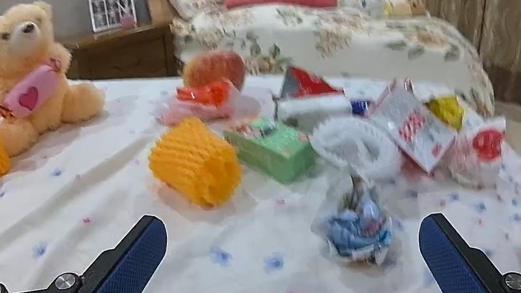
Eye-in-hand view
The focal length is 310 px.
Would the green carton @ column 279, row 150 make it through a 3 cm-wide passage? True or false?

false

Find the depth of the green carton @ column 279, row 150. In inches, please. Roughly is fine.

11 in

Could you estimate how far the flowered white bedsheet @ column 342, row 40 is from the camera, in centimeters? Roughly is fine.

108 cm

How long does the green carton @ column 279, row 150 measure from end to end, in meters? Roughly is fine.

0.09 m

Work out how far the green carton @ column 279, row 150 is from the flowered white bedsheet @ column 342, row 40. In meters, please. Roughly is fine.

0.90 m

